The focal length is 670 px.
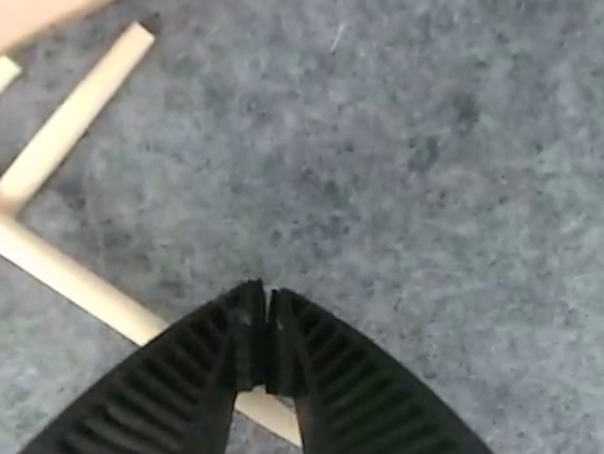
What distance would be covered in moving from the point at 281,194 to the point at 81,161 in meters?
0.037

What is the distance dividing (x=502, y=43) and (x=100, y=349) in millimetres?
94

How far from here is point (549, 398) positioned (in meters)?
0.142

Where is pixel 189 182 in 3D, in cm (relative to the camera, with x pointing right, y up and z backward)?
(-2.1, 0.8, -12.4)

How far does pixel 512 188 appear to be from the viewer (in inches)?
5.12

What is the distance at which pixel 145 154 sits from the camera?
12.1cm

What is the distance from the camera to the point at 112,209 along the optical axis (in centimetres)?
12.3

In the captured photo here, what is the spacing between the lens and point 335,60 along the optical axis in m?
0.121

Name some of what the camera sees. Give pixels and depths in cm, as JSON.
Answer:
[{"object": "single stick", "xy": [21, 246], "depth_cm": 11.7}]

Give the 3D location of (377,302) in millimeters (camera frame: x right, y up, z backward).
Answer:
(15, -15, -133)

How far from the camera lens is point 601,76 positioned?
0.126 meters

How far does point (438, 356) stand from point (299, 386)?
42 mm

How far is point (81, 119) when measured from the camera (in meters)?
0.116

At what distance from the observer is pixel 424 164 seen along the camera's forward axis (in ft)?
0.417

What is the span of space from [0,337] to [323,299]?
0.061 metres
